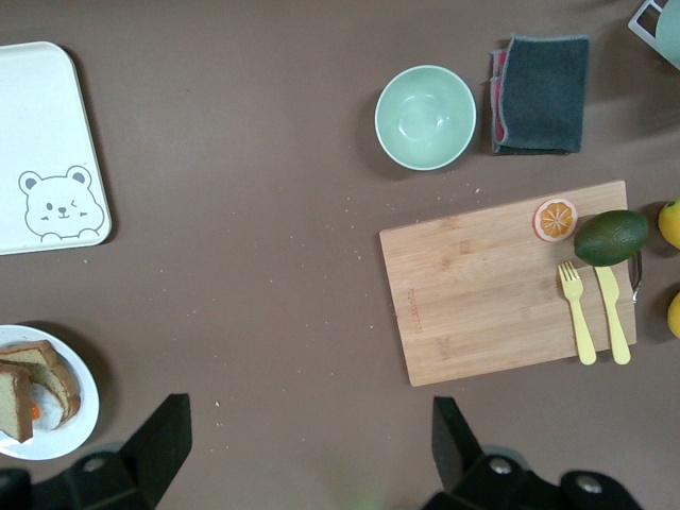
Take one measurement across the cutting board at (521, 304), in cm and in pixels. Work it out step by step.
Real size: about 23.6 cm
Edge pixels: (501, 206), (533, 364)
Apparent size = sqrt((533 - 501)^2 + (364 - 206)^2) = 161 px
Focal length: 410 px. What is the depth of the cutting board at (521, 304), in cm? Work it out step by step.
Distance = focal length * real size / apparent size = 410 * 23.6 / 161 = 60.1 cm
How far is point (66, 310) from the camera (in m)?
0.617
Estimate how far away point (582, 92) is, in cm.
51.2
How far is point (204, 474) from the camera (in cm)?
67.4
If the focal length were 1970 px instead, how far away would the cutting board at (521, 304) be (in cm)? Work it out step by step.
Distance = focal length * real size / apparent size = 1970 * 23.6 / 161 = 288.8 cm
